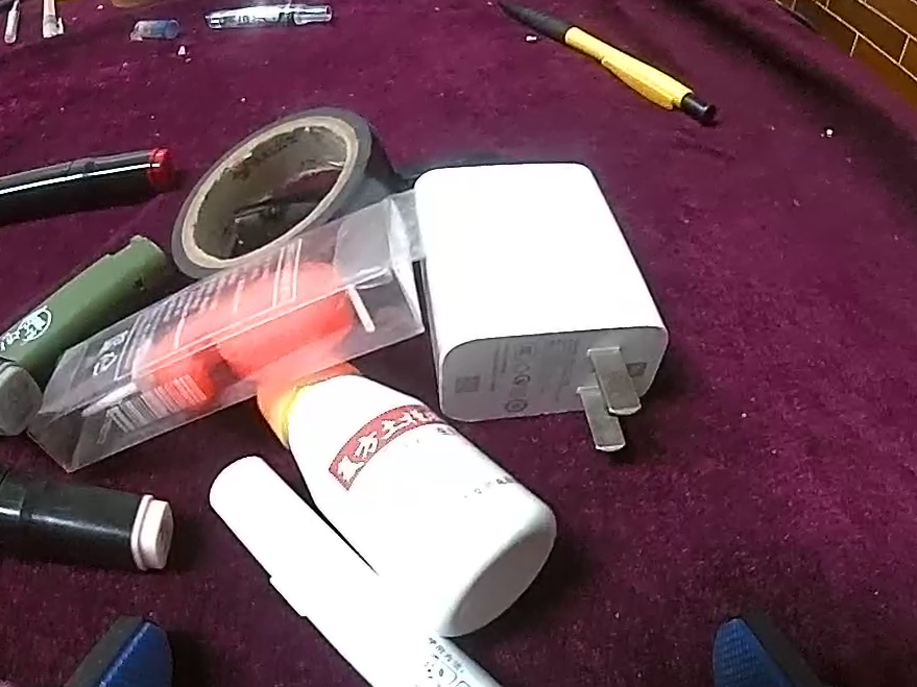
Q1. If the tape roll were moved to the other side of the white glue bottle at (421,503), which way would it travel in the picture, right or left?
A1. right

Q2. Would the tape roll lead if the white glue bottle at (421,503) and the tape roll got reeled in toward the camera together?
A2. no

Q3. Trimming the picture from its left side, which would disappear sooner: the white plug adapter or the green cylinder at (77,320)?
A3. the green cylinder

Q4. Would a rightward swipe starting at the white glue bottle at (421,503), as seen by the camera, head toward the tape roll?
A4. no

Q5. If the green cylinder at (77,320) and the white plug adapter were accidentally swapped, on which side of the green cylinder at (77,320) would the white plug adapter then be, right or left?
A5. left

